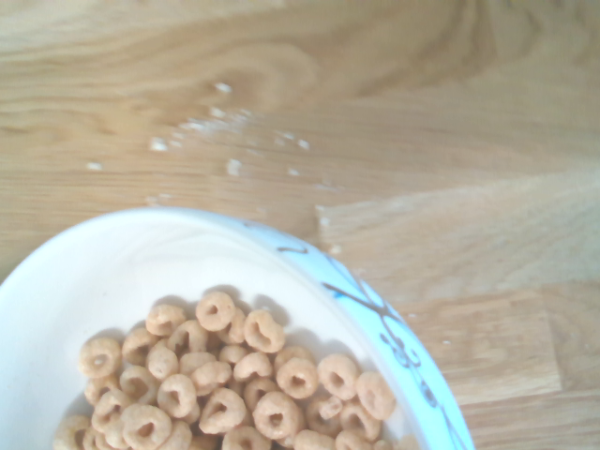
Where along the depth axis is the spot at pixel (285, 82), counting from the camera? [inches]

10.8 inches.

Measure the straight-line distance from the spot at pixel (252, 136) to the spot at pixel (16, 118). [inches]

4.5 inches.

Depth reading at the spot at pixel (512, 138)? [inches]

10.6 inches.

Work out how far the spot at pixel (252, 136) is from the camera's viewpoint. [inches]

10.8 inches.

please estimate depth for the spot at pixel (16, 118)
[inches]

10.9 inches.

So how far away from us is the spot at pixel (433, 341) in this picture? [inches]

10.4 inches.

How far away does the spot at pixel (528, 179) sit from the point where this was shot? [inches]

10.6 inches.

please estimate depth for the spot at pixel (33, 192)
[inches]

10.8 inches.

